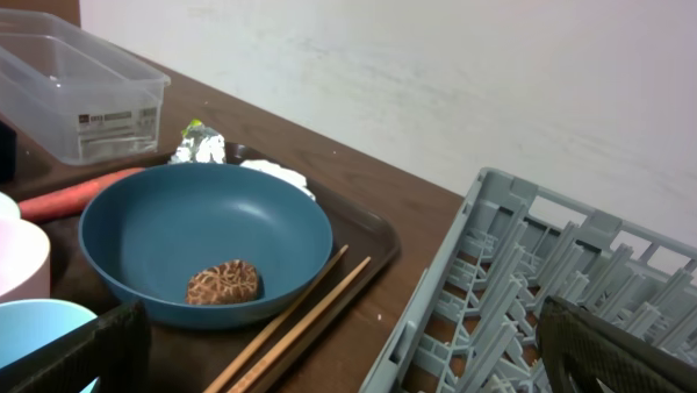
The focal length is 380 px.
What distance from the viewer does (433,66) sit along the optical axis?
0.572 metres

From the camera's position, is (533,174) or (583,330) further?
(533,174)

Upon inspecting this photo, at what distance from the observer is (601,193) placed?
53.3 cm

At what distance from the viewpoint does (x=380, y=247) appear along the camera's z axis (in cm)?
43.7

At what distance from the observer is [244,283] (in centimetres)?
30.4

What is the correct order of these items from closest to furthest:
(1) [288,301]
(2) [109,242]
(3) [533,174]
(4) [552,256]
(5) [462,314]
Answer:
(1) [288,301] < (2) [109,242] < (5) [462,314] < (4) [552,256] < (3) [533,174]

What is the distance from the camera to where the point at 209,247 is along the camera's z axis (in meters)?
0.361

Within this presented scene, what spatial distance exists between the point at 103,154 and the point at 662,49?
67.9 centimetres

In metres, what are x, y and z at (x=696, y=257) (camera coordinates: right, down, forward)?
(0.368, 0.064, 0.397)

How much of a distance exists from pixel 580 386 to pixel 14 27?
0.776 meters

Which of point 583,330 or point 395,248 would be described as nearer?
point 583,330

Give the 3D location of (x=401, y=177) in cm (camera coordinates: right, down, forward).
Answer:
(8.8, -3.2, 62.5)

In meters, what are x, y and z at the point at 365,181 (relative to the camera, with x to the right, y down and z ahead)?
(0.026, -0.022, 0.580)

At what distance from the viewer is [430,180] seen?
63.9cm

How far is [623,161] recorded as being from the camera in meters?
0.507

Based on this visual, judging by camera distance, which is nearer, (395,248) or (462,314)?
(462,314)

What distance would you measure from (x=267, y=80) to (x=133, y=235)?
1.505 feet

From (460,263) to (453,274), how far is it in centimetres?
2.0

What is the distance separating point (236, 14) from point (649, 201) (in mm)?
734

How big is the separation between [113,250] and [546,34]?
1.833 feet

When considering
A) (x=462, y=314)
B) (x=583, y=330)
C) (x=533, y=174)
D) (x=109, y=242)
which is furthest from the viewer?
(x=533, y=174)

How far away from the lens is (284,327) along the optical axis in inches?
11.97

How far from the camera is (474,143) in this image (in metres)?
0.586
